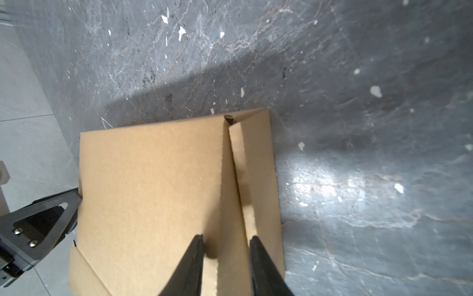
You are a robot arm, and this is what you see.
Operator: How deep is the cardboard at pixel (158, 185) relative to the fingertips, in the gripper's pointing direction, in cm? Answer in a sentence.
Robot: The gripper's remaining advance to be level with the cardboard at pixel (158, 185) is 3.9cm.
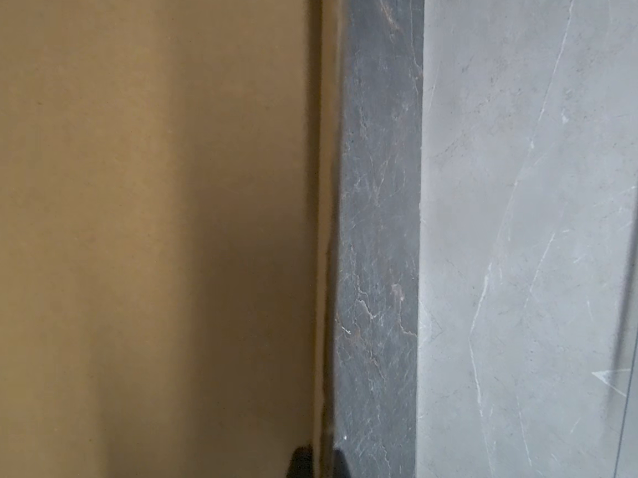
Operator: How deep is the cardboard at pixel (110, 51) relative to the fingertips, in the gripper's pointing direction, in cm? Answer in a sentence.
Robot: The gripper's remaining advance to be level with the cardboard at pixel (110, 51) is 4.6cm.
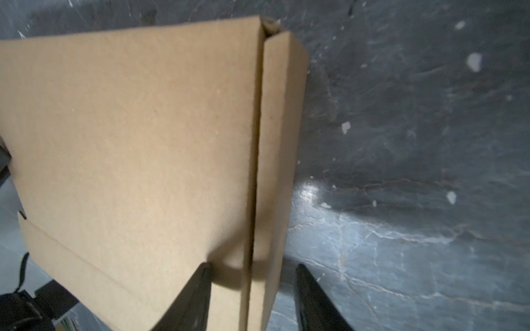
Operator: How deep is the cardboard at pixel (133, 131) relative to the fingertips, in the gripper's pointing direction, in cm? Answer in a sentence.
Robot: The gripper's remaining advance to be level with the cardboard at pixel (133, 131) is 2.9cm.
